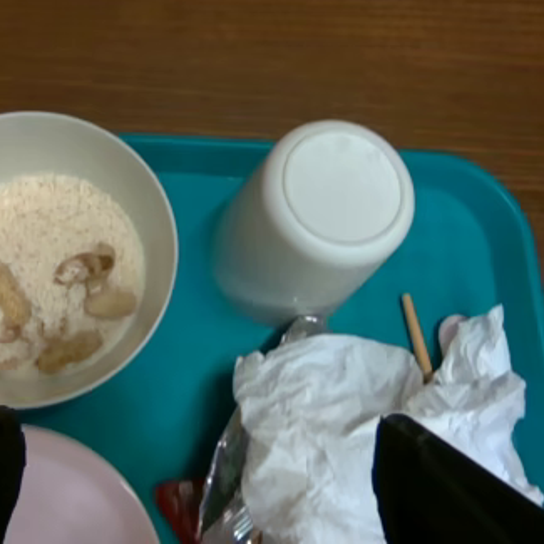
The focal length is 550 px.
1. Between the teal tray at (149,419) and the image centre, which has the larger pixel x-coordinate, the object or the centre?
The centre.
2. Of the gripper's left or right sides in the wrist camera view, which one has the white cup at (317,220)?
Right.
3. Before grasping, the arm should get the plate at (77,502) into the image centre. Should the camera yaw right or left?
Left.
4. If you had to point to where the plate at (77,502) isn't, would you point left or right of centre?
Right.
